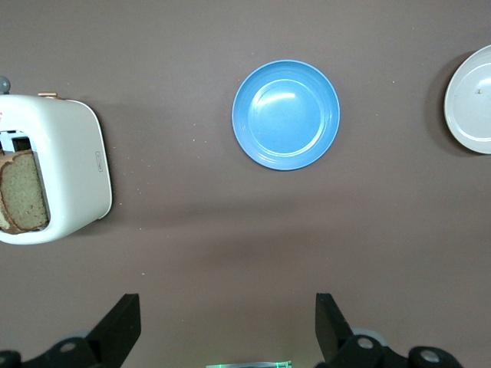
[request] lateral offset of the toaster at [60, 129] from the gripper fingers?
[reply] 0.272 meters to the left.
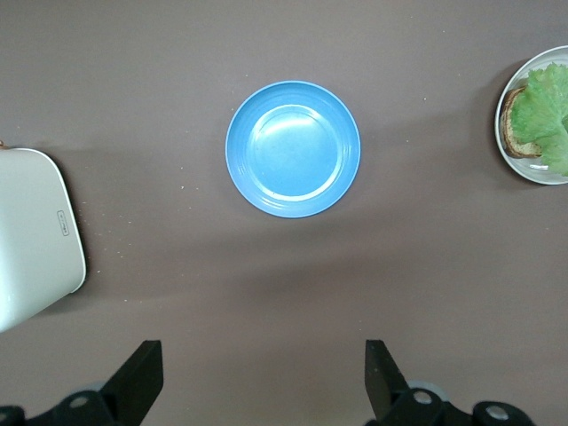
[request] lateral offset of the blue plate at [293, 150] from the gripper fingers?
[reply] 0.019 meters to the right.
